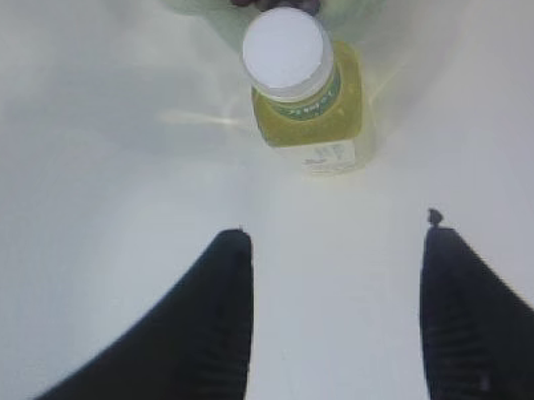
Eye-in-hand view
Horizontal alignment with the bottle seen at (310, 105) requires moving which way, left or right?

left

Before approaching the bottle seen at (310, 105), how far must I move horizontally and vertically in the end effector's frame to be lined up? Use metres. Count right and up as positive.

-0.010, -0.041

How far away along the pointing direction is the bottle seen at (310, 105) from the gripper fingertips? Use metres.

0.193

